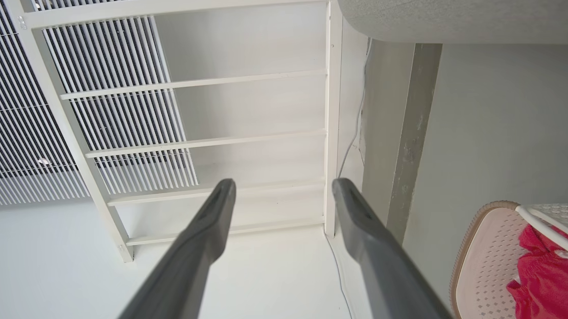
What's the camera depth reading for the point at column 317, row 189, in cm?
The camera is 102.9 cm from the point at column 317, row 189.

What's the camera depth reading for the point at column 286, row 42, in cm?
The camera is 77.5 cm from the point at column 286, row 42.

What's the camera depth reading for the point at column 247, row 66, in cm?
The camera is 81.4 cm from the point at column 247, row 66.

